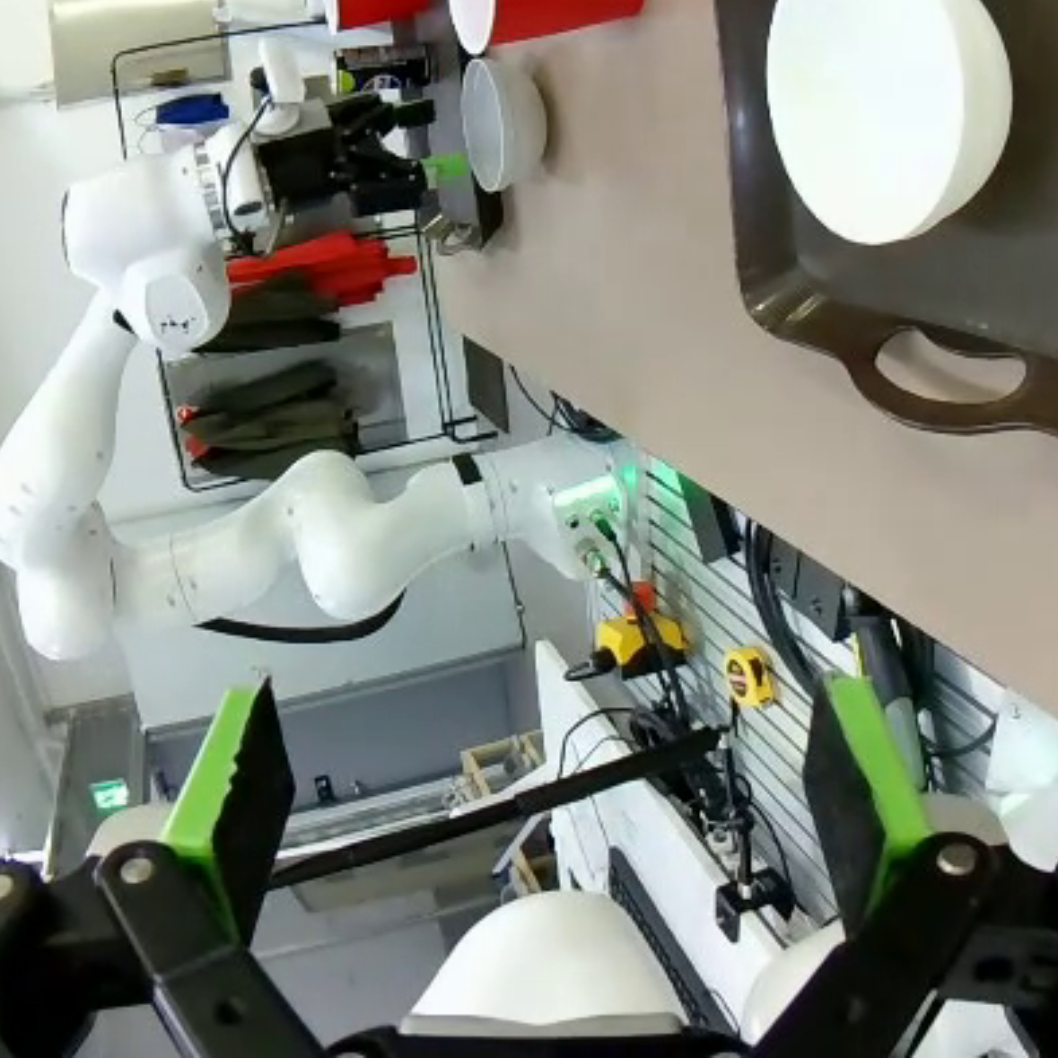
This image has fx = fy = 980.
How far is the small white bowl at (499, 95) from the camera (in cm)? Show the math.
Physical size: about 10.1 cm
Edges: (503, 63), (503, 187)
Apparent size = 187 - 63 = 124 px
Distance from the camera = focal length * physical size / apparent size = 980 * 10.1 / 124 = 79.8 cm
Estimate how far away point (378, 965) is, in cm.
412.4
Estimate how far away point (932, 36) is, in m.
0.275
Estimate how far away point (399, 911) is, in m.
4.434
